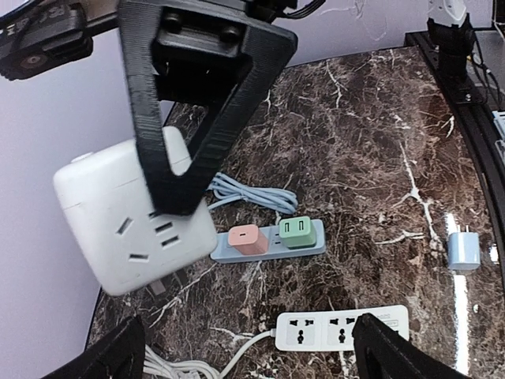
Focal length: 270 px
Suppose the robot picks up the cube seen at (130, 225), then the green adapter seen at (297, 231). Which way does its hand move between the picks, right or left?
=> Right
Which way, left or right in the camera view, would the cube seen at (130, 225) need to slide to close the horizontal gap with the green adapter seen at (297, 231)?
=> Right
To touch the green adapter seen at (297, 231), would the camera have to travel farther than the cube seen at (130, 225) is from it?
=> Yes
